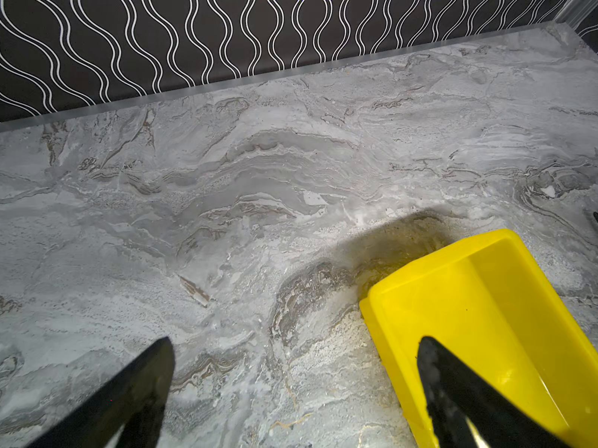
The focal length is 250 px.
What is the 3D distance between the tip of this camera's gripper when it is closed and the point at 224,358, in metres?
0.223

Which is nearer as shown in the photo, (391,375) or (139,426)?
(139,426)

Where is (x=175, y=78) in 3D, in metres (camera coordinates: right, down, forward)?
(-0.211, -0.234, 0.420)

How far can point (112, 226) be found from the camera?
0.326 m

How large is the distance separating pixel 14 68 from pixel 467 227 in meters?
0.664

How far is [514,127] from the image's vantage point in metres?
0.413

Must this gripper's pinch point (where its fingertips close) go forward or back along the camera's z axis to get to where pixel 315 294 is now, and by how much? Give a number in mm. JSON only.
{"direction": "forward", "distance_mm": 214}

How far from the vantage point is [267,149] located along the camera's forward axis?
0.377 m

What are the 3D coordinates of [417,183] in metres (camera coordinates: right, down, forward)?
(0.176, -0.058, 0.370)

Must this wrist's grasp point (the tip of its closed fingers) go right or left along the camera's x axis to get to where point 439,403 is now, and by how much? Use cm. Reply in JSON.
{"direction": "right", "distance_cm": 4.8}

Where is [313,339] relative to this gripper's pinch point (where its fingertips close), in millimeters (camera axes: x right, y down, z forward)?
(17, 77, 197)

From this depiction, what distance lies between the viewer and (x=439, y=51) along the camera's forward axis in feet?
1.535

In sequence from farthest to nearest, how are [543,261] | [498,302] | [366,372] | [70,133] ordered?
1. [70,133]
2. [543,261]
3. [498,302]
4. [366,372]

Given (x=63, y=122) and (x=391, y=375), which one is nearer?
(x=391, y=375)

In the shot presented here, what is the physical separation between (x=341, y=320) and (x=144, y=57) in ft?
1.505

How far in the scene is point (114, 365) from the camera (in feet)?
0.905

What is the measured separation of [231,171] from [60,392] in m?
0.294

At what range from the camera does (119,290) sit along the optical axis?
30.1 cm

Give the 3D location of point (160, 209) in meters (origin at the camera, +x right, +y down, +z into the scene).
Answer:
(-0.186, -0.019, 0.337)

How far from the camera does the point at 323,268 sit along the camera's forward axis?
32.1 cm

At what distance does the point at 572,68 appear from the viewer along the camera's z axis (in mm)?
469

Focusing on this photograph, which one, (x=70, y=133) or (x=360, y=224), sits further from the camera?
(x=70, y=133)

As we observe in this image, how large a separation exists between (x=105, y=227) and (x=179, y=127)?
169 mm

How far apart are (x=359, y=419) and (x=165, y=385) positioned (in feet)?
0.828

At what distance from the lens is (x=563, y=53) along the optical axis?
1.583 ft

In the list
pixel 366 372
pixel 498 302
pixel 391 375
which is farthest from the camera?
pixel 498 302

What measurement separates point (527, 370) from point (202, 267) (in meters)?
0.394
